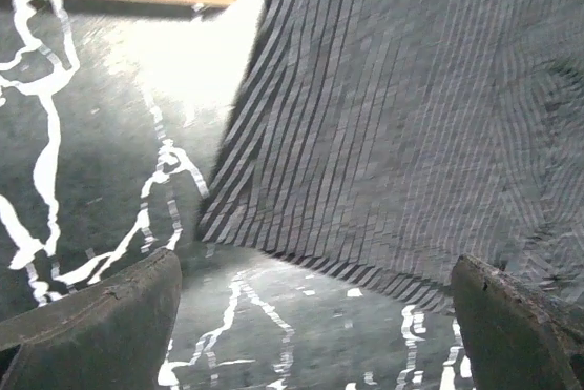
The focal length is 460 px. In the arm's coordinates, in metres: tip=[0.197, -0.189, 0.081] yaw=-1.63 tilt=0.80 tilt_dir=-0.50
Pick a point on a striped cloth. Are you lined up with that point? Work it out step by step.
Striped cloth: pixel (485, 115)
Spot straight below the gripper: (257, 225)
Error right in the picture: about 0.130 m
Error up in the picture: about 0.052 m
Picture right, in the arm's axes = (cos(yaw), sin(yaw)) = (cos(-1.63), sin(-1.63)) = (-0.059, -0.998)
Picture up, in the arm's axes = (-sin(yaw), cos(yaw)) = (0.998, -0.059)
Move = error right * picture right + error up * picture up = 0.130 * (-0.059, -0.998) + 0.052 * (0.998, -0.059) = (0.044, -0.133) m
Target = tip + move = (0.197, -0.189) + (0.044, -0.133) = (0.241, -0.322) m
Length of the move = sqrt(0.044^2 + (-0.133)^2) = 0.140 m
Lined up (within 0.02 m)? 0.140 >= 0.02, so no
